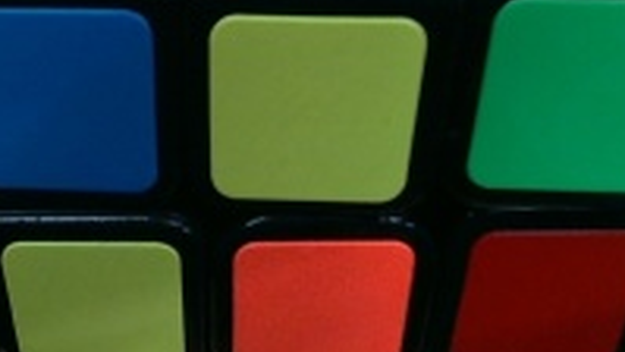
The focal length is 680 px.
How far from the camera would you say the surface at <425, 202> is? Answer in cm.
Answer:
6.7 cm.
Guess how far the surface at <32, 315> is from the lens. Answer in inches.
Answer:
Looks like 2.7 in.
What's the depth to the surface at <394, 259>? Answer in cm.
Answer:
Roughly 6.9 cm from the viewpoint.
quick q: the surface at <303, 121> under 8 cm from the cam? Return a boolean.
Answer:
true
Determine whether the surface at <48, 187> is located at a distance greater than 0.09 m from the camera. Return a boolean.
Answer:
false
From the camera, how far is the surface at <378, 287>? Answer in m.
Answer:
0.070 m, roughly.
